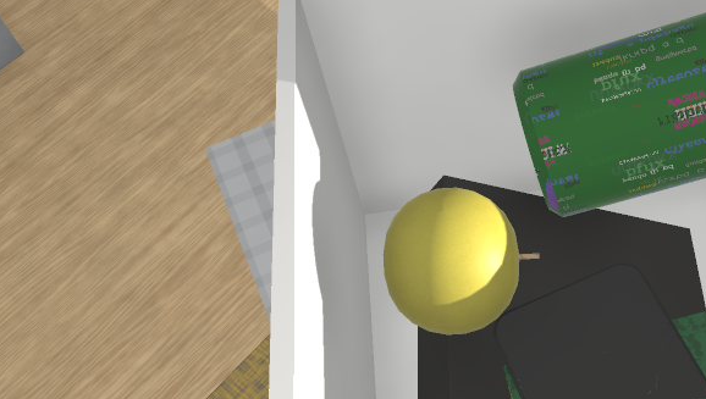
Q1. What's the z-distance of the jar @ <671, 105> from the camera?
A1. about 0.364m

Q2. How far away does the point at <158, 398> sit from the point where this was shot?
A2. about 1.200m

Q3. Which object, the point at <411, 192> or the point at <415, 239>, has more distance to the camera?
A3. the point at <411, 192>

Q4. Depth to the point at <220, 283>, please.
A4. about 1.296m

